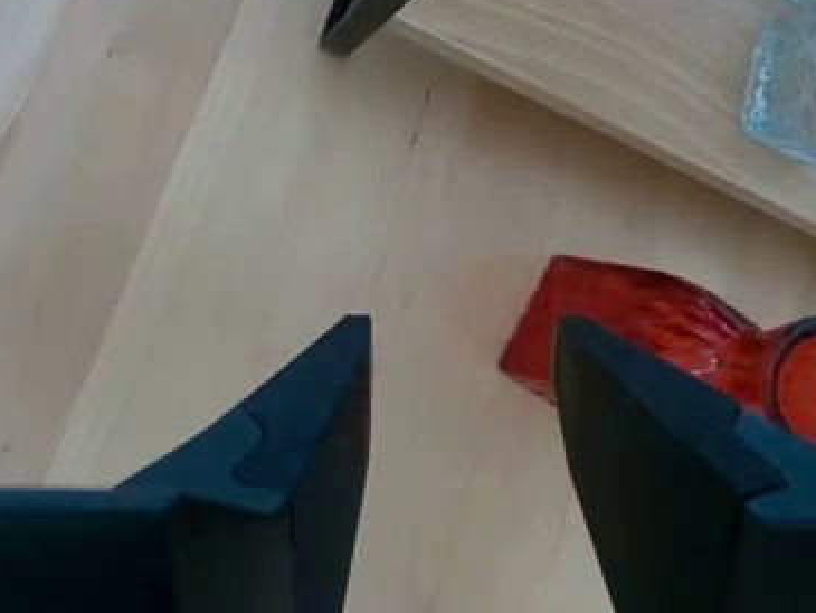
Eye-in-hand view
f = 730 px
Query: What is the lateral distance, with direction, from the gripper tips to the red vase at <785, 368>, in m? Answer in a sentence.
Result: Taken left-right from the claw, the red vase at <785, 368> is located 0.091 meters right.
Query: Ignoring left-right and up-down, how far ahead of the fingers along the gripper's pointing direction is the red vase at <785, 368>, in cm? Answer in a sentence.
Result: To be level with the red vase at <785, 368>, the gripper must still advance 6.5 centimeters.
